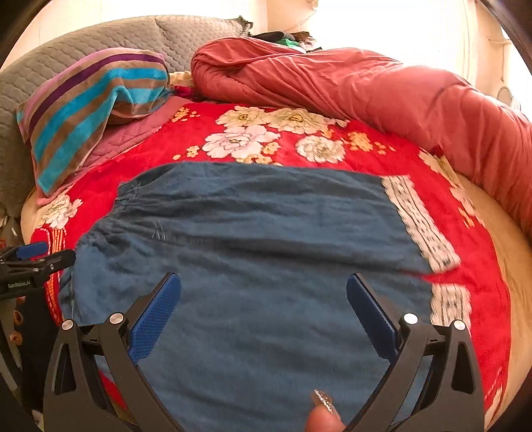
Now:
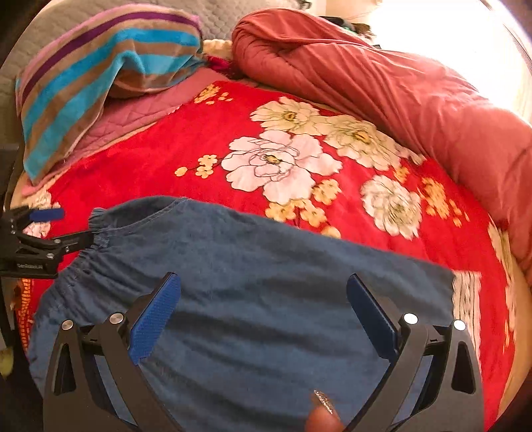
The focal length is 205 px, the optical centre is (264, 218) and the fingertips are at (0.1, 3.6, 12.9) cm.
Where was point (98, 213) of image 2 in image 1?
[124, 183]
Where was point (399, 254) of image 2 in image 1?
[326, 169]
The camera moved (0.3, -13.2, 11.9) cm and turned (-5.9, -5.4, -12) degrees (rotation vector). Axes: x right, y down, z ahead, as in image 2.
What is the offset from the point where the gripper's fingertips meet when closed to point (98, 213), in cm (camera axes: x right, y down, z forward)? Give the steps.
In image 1: (124, 183)
Lens distortion: too large to triangulate
Depth ≈ 18.6 cm
Right of the camera ≈ -19.9 cm
Down from the camera ≈ -0.6 cm
Offset = (right, down, depth) - fingertips = (-19.9, -0.6, 18.6) - (0.1, 3.6, 12.9) = (-20.0, -4.2, 5.7) cm
If I closed now, would that point be between the fingertips? no
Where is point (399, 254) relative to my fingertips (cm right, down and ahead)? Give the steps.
In image 1: (326, 169)
Lens distortion: too large to triangulate
Depth ≈ 19.2 cm
Right of the camera ≈ 15.2 cm
Down from the camera ≈ 4.0 cm
Offset = (right, down, depth) - fingertips = (15.2, 4.0, 19.2) - (0.1, 3.6, 12.9) = (15.1, 0.4, 6.3) cm
If I closed now, would that point be between the fingertips? no
